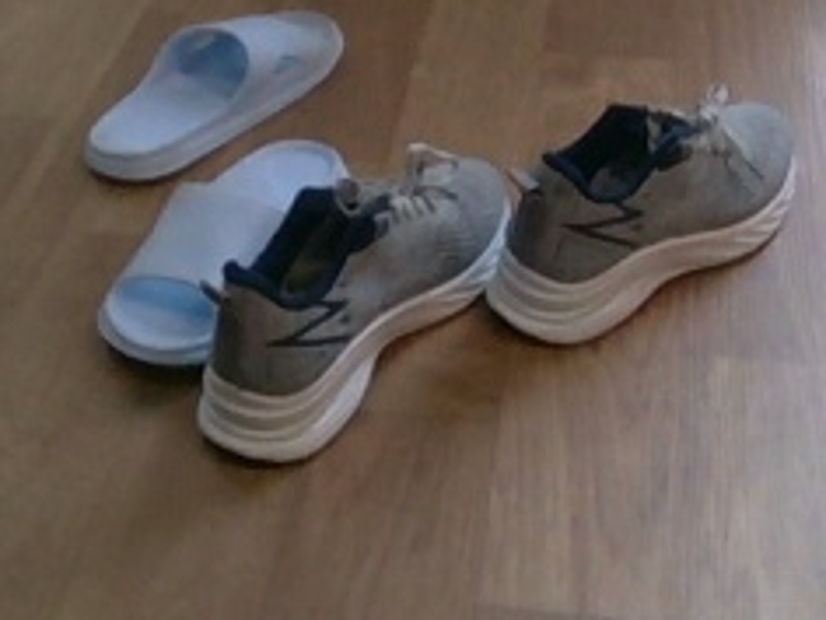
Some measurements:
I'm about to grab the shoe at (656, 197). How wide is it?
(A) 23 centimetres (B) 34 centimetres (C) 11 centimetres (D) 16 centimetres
C
